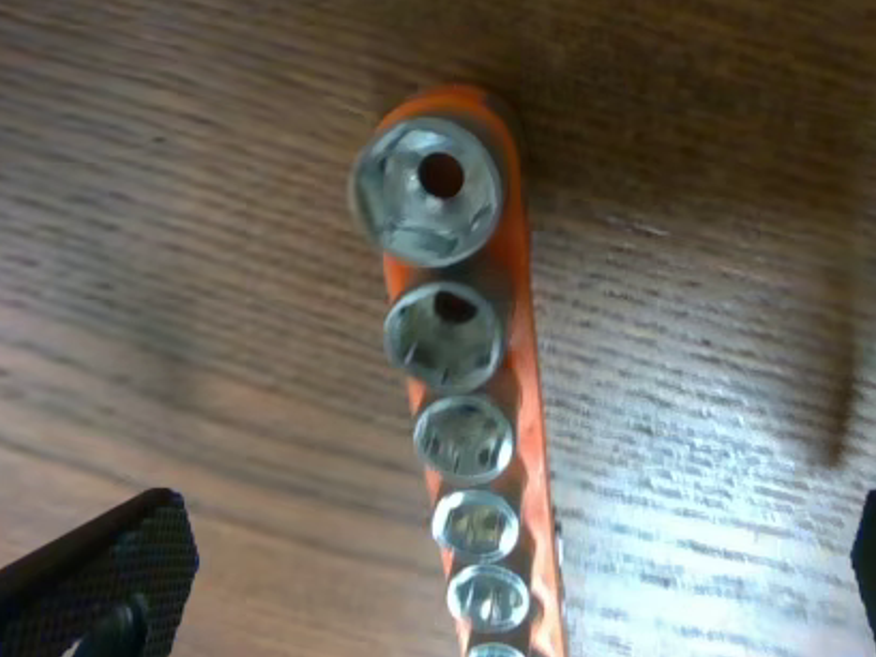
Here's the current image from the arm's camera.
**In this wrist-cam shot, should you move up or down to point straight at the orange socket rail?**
In the camera picture, the jaws need to travel toward the orange socket rail by going up.

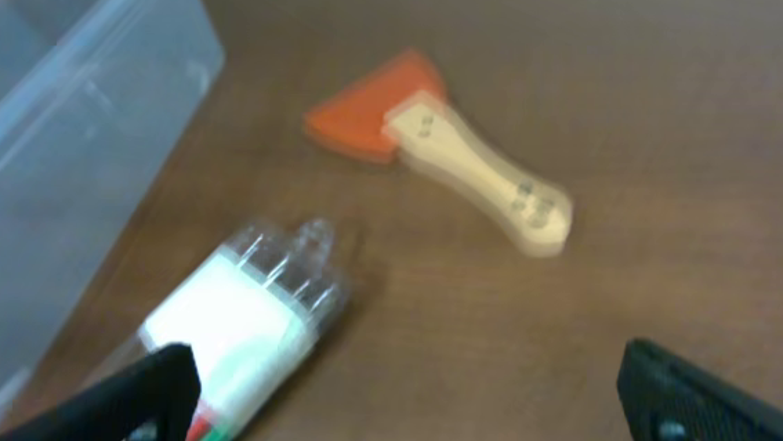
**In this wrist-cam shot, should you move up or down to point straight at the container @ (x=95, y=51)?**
In the camera picture, the jaws need to travel toward the container @ (x=95, y=51) by going up.

